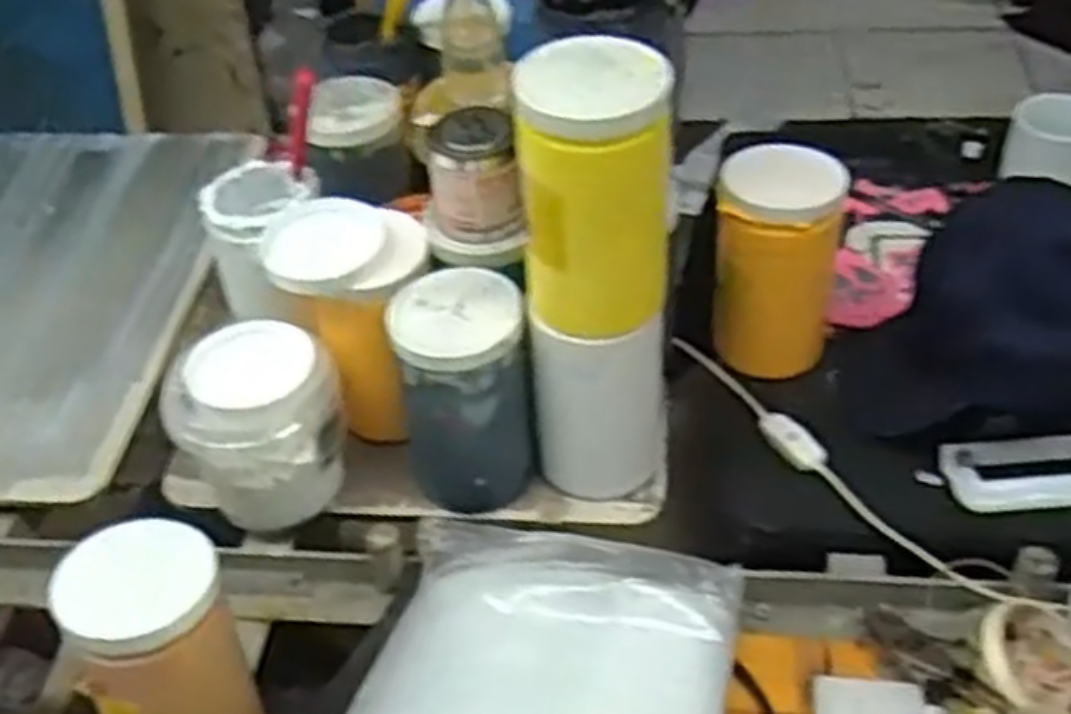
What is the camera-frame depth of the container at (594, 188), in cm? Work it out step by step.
Opposite edges: (594, 35), (594, 340)
Real span parallel to the image plane ≈ 19.7 cm
Apparent span = 340 - 35 = 305 px
Focal length ≈ 1170 px
Distance = focal length * real span / apparent span = 1170 * 19.7 / 305 = 75.6 cm
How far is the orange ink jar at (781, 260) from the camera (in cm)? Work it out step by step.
Opposite edges: (793, 143), (754, 379)
Real span parallel to the image plane ≈ 19.3 cm
Apparent span = sqrt((793 - 754)^2 + (379 - 143)^2) = 239 px
Distance = focal length * real span / apparent span = 1170 * 19.3 / 239 = 94.5 cm
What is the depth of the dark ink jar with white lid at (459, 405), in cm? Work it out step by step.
Opposite edges: (448, 267), (476, 513)
Real span parallel to the image plane ≈ 18.5 cm
Apparent span = sqrt((476 - 448)^2 + (513 - 267)^2) = 248 px
Distance = focal length * real span / apparent span = 1170 * 18.5 / 248 = 87.3 cm
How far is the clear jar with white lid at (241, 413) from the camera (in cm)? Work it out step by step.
Opposite edges: (256, 318), (254, 532)
Real span parallel to the image plane ≈ 16.4 cm
Apparent span = sqrt((256 - 254)^2 + (532 - 318)^2) = 214 px
Distance = focal length * real span / apparent span = 1170 * 16.4 / 214 = 89.7 cm
